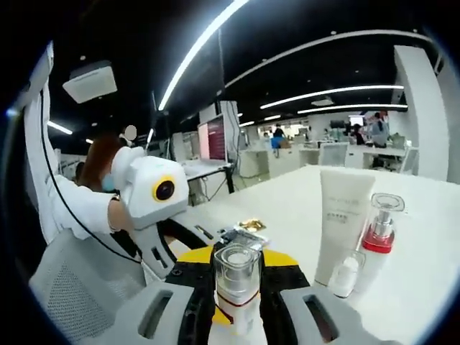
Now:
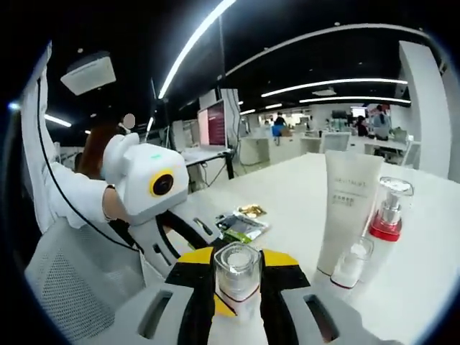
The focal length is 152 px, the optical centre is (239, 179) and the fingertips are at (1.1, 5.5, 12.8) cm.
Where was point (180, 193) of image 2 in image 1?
[181, 202]
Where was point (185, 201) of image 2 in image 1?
[185, 211]
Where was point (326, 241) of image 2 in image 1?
[322, 254]
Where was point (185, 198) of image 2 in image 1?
[185, 209]
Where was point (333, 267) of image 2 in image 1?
[328, 278]
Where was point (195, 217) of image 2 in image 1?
[196, 224]
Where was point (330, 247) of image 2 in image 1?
[325, 261]
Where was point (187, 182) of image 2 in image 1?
[187, 193]
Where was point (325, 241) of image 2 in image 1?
[321, 254]
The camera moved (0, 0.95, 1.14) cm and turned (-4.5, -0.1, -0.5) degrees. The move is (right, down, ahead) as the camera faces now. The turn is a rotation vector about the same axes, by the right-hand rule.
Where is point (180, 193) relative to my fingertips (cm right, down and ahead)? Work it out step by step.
Match in image 1: (181, 202)
Lens distortion: small
Without the rotation = (181, 202) rotated by (4.5, 0.1, 0.5) degrees = (182, 189)
Shift in y = 189 − 193 = -4 px, too small to triangulate
Estimated depth ≈ 15.0 cm
Right of the camera ≈ -6.1 cm
Down from the camera ≈ 1.5 cm
Offset = (right, down, depth) − fingertips = (-6.1, 1.5, 15.0) − (1.1, 5.5, 12.8) = (-7.2, -4.0, 2.2) cm
Is that point where the fingertips would close? no
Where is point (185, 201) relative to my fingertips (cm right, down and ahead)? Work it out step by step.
Match in image 1: (185, 211)
Lens distortion: small
Without the rotation = (185, 211) rotated by (4.5, 0.1, 0.5) degrees = (186, 198)
Shift in y = 198 − 201 = -3 px, too small to triangulate
Estimated depth ≈ 17.1 cm
Right of the camera ≈ -6.5 cm
Down from the camera ≈ 2.6 cm
Offset = (right, down, depth) − fingertips = (-6.5, 2.6, 17.1) − (1.1, 5.5, 12.8) = (-7.6, -2.9, 4.3) cm
Is that point where the fingertips would close? no
